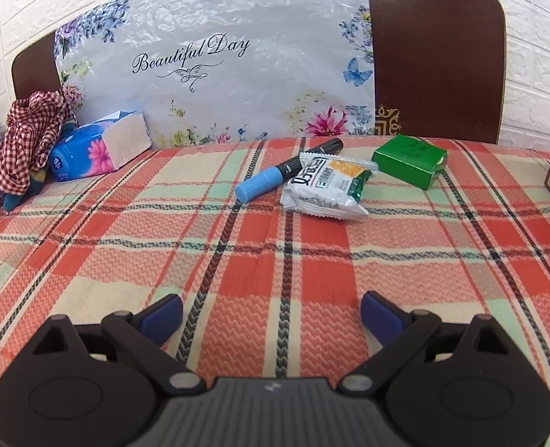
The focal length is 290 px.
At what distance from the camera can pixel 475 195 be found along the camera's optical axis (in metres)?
0.220

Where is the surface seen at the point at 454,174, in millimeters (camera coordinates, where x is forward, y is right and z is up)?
(250, 180, 49)

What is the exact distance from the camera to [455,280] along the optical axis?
0.151 m

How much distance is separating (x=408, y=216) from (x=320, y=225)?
70mm

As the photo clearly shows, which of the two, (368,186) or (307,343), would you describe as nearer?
(307,343)

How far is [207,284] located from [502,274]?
7.52 inches

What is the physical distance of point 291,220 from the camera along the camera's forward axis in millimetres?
211

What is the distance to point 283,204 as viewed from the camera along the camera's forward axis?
0.667 ft

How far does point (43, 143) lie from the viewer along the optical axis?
0.286 metres

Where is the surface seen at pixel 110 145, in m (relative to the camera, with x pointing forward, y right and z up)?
(0.315, -0.204, 0.099)

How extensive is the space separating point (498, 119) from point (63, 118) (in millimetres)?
640

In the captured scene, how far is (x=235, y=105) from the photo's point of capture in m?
0.359

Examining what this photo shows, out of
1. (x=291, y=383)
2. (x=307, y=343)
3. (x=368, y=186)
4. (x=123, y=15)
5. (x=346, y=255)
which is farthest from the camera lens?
(x=123, y=15)

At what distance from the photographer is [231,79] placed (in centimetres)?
33.9

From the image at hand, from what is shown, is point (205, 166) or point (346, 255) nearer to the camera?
point (346, 255)

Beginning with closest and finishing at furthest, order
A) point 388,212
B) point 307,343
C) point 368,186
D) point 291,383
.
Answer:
point 291,383
point 307,343
point 388,212
point 368,186

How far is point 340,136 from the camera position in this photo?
1.117 ft

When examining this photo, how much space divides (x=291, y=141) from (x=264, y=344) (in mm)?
258

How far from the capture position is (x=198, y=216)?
227mm

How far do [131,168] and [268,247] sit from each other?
9.32 inches

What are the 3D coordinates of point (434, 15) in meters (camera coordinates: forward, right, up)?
(0.256, 0.202, 0.263)

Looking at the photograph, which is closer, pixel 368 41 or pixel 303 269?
pixel 303 269

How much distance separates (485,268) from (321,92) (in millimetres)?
279
